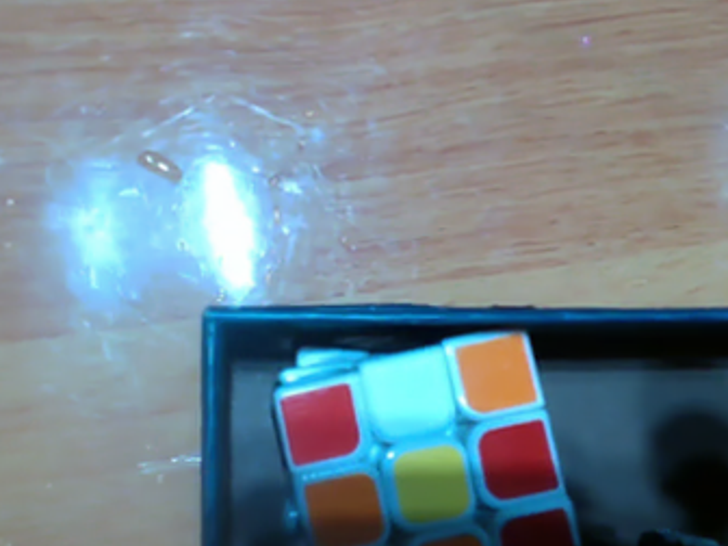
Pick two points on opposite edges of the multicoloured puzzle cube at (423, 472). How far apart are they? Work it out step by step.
Real span ≈ 5.1 cm
Opposite edges: (297, 504), (551, 441)
Span in pixels = √((551 − 297)² + (504 − 441)²) = 262 px
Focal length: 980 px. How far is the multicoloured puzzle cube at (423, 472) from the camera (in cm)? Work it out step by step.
Distance = focal length × real span ÷ span in pixels = 980 × 5.1 ÷ 262 = 19.1 cm
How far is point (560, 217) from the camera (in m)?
0.270
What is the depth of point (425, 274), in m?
0.268
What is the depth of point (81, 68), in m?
0.262
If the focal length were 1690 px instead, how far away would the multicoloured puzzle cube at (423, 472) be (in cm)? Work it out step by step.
Distance = focal length × real span ÷ span in pixels = 1690 × 5.1 ÷ 262 = 32.9 cm
